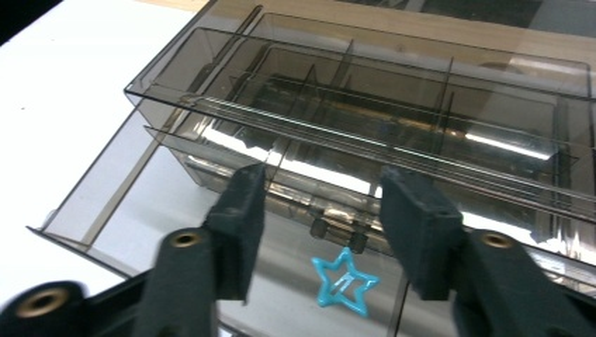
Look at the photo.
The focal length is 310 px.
The z-distance from the camera to the pulled-out drawer at x=166, y=202 is 24 centimeters.
The z-distance from the camera to the spot at pixel x=135, y=132 is 16 centimeters.
Comparing how far the spot at pixel x=336, y=146 and the spot at pixel x=373, y=261 are from the camera, the farther is the spot at pixel x=373, y=261.
In terms of distance to the camera, between the spot at pixel x=423, y=271 and the spot at pixel x=152, y=142 the larger belongs to the spot at pixel x=152, y=142.
The camera's distance to the spot at pixel x=82, y=263 comes out to 22 centimeters.
From the viewpoint of this photo, the spot at pixel x=130, y=104 is 30 centimeters away.
